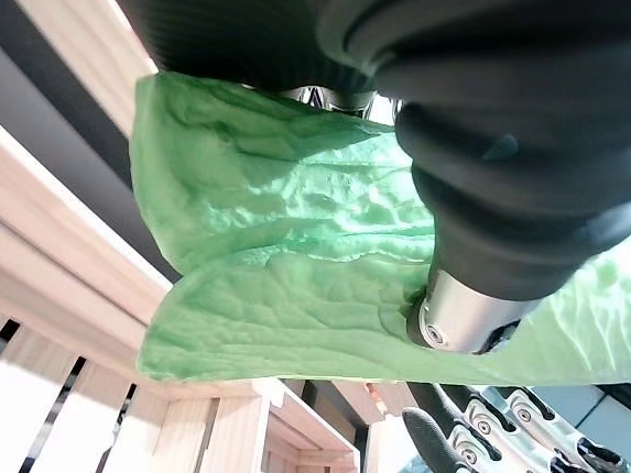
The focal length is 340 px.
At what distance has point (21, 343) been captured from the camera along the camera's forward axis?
0.33m

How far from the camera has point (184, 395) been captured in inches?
17.86

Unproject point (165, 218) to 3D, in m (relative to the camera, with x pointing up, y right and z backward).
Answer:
(0.005, -0.041, -0.096)

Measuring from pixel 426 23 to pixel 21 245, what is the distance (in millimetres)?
387

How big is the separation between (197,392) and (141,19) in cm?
47.2

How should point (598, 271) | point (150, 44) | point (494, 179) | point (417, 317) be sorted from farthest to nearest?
point (598, 271) > point (417, 317) > point (150, 44) > point (494, 179)

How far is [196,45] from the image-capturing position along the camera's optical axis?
78 mm

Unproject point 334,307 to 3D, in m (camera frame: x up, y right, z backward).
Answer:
(-0.025, 0.006, -0.116)

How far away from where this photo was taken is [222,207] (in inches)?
3.98

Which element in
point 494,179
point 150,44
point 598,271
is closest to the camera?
point 494,179

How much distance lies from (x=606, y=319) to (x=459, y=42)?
155mm

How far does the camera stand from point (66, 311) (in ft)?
1.20

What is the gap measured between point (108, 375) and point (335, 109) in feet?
1.40

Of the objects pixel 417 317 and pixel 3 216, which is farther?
pixel 3 216

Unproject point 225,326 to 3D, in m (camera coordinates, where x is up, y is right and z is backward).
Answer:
(-0.031, -0.031, -0.114)

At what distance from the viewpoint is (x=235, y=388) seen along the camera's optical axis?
0.44 metres

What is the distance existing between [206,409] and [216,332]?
0.39 meters

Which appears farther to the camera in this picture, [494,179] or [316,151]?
[316,151]

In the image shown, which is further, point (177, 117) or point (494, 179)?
point (177, 117)

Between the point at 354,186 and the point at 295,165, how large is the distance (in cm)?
2.1

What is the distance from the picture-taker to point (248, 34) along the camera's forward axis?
0.237ft

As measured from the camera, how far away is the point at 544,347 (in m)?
0.14

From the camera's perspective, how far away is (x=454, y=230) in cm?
6.9
